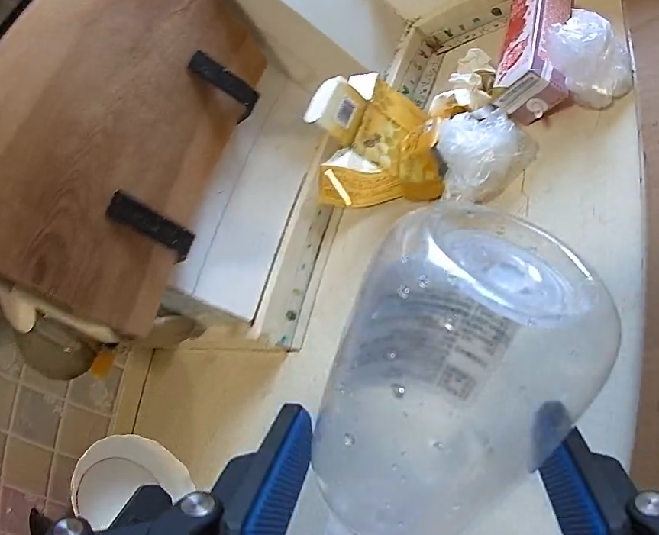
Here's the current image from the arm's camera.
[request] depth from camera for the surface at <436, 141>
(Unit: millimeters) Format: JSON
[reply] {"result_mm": 338}
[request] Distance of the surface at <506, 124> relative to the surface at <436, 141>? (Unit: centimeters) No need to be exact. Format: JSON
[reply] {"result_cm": 6}
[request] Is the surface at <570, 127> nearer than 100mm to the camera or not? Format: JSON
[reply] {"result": false}
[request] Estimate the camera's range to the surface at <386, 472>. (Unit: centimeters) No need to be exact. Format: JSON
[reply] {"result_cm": 10}
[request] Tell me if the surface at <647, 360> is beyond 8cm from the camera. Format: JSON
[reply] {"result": true}
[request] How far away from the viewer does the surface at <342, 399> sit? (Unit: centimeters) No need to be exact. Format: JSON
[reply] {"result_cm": 11}
